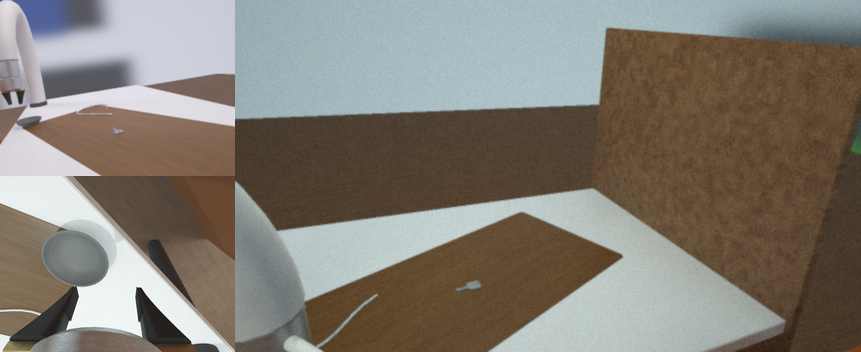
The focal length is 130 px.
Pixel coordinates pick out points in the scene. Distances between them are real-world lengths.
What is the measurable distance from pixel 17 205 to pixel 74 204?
68 millimetres

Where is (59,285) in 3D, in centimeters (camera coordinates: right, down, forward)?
(-9.8, 3.6, 22.6)

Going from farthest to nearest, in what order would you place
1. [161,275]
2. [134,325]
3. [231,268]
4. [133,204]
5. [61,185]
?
1. [231,268]
2. [133,204]
3. [134,325]
4. [161,275]
5. [61,185]

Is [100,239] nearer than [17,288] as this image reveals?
Yes

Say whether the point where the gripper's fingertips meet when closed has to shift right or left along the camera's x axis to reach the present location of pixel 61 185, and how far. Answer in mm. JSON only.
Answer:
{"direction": "left", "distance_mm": 51}

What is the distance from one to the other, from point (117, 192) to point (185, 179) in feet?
1.07

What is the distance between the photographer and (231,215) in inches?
14.02

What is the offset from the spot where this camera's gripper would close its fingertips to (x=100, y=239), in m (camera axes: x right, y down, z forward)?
(-0.013, -0.059, 0.056)

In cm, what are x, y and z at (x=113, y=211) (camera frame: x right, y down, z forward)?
(-2.4, -29.2, 73.7)

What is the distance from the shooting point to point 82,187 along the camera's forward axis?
6.42 inches

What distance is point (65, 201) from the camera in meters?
0.15

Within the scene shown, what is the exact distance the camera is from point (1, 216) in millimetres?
165

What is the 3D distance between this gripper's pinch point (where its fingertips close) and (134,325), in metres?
0.20

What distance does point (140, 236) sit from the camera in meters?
0.81

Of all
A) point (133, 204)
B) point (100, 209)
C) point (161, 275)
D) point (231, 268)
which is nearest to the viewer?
point (100, 209)

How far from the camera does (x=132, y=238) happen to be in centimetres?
82.1

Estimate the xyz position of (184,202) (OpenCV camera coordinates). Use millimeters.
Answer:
(347, -319, 686)

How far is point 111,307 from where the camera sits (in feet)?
0.84

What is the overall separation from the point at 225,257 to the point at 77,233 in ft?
3.42

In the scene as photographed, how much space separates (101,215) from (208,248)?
0.90 metres

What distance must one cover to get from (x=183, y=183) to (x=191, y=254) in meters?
0.48

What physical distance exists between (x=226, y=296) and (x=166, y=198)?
93.9cm

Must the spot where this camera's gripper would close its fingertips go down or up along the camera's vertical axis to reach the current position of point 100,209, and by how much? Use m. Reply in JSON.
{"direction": "up", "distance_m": 0.096}

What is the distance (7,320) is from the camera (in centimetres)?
29.3

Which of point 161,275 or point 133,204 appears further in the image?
point 133,204

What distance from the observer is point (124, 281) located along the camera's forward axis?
0.713ft
